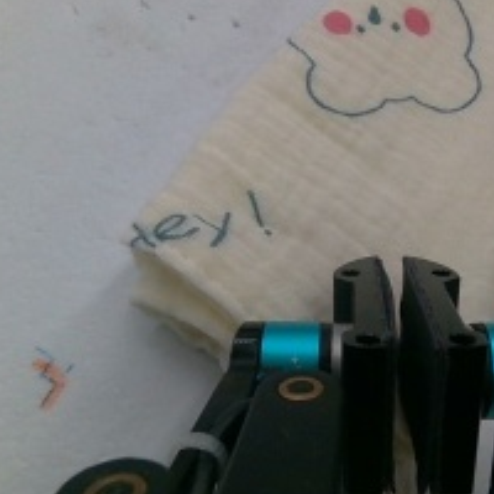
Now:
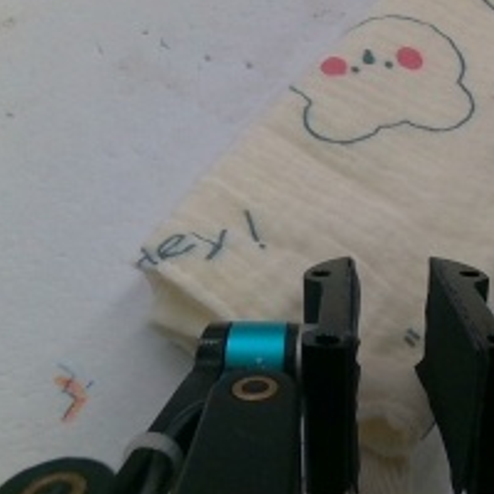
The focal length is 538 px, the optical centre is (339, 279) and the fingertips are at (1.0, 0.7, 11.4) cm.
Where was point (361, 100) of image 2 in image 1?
[367, 66]
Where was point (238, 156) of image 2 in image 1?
[238, 124]
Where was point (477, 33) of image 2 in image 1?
out of view
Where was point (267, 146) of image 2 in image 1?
[269, 114]
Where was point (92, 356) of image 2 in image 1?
[72, 338]
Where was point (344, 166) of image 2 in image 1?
[350, 143]
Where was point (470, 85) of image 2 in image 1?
[477, 61]
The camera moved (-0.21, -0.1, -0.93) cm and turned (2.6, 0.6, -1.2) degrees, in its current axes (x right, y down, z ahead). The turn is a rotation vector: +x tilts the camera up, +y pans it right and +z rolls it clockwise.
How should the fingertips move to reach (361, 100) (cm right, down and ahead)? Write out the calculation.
Same point in image 1: (367, 66)
Lens distortion: small
With the camera's turn undone = (367, 66) rotated by (-2.6, -0.6, 1.2) degrees = (365, 94)
Disparity in y = 94 - 100 = -6 px, too small to triangulate
Depth by eye ≈ 15.0 cm
Right of the camera = (x - centre x) * depth / focal length = (361 - 339) * 15.0 / 538 = 0.6 cm
Down from the camera = (y - centre y) * depth / focal length = (100 - 279) * 15.0 / 538 = -5.0 cm
Offset = (right, down, depth) - fingertips = (0.6, -5.0, 15.0) - (1.0, 0.7, 11.4) = (-0.4, -5.7, 3.6) cm
Would closing now pinch that exact spot? no
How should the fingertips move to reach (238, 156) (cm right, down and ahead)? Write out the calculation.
Same point in image 1: (238, 124)
Lens distortion: small
With the camera's turn undone = (238, 124) rotated by (-2.6, -0.6, 1.2) degrees = (236, 148)
Disparity in y = 148 - 156 = -8 px, too small to triangulate
Depth by eye ≈ 13.2 cm
Right of the camera = (x - centre x) * depth / focal length = (238 - 339) * 13.2 / 538 = -2.5 cm
Down from the camera = (y - centre y) * depth / focal length = (156 - 279) * 13.2 / 538 = -3.0 cm
Offset = (right, down, depth) - fingertips = (-2.5, -3.0, 13.2) - (1.0, 0.7, 11.4) = (-3.5, -3.7, 1.8) cm
Would closing now pinch that exact spot? no
